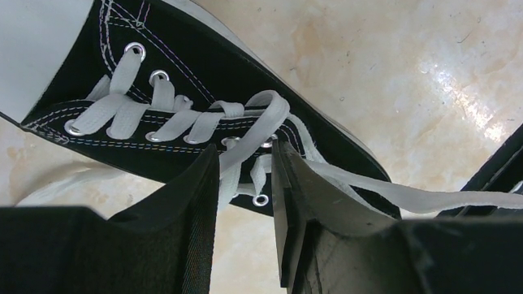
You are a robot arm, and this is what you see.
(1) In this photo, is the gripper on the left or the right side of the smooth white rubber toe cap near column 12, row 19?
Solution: right
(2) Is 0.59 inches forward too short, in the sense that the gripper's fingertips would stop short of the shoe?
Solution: Yes.
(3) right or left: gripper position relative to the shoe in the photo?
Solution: right
